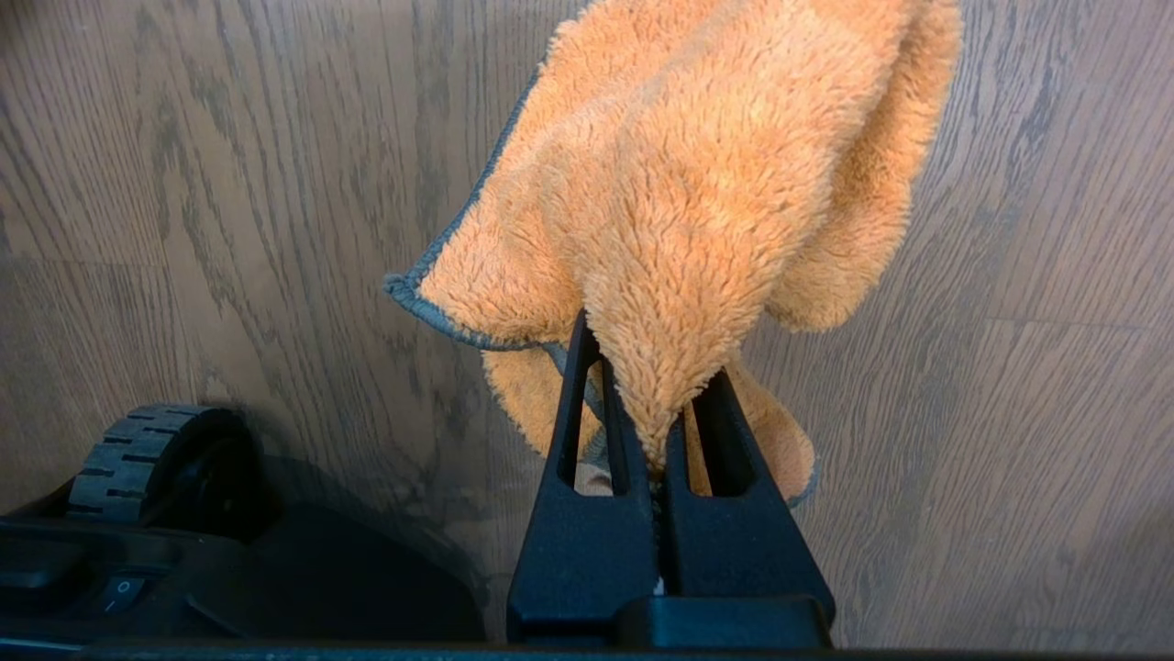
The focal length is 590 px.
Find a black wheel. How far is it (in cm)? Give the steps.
Location: (144, 466)
Opposite edges: (134, 410), (170, 505)
Size in the image = √((170 − 134)² + (505 − 410)²) = 102 px
Real size ≈ 7.4 cm
Distance from the camera = focal length × real size ÷ size in the image = 590 × 7.4 ÷ 102 = 42.8 cm
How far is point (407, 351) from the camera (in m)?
0.48
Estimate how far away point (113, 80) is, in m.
0.40
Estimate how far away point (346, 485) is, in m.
0.53
